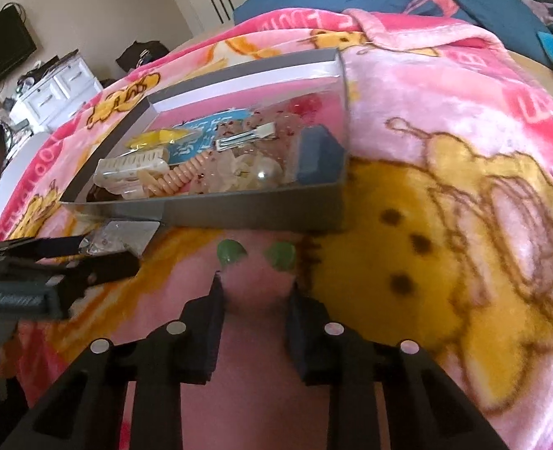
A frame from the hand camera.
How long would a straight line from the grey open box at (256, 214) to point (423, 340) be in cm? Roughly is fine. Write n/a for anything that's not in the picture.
I'd say 11 centimeters.
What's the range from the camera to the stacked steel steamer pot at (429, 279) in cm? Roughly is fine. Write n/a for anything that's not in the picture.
n/a
